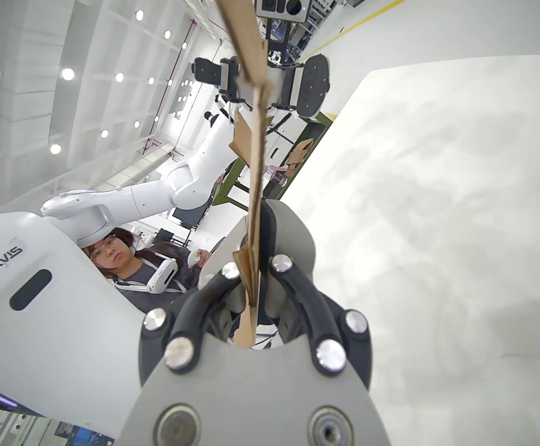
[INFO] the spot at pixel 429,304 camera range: 8.7 in
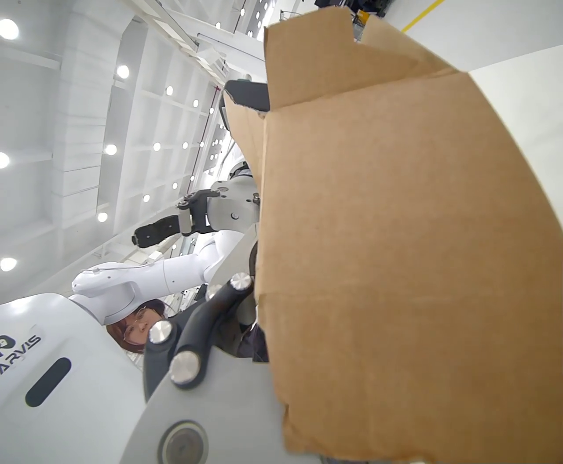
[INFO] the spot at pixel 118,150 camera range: 177.8 in
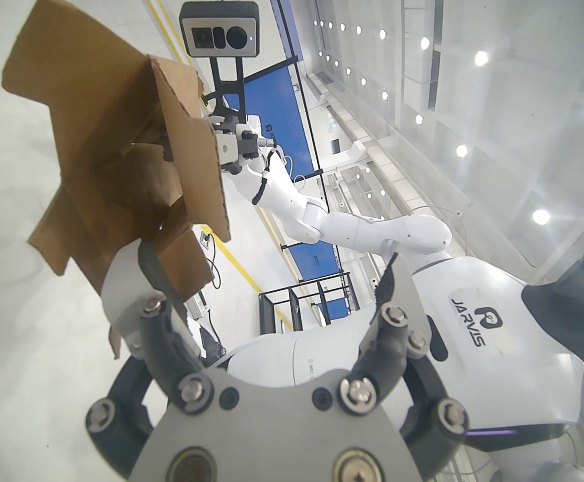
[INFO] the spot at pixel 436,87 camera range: 149.0 in
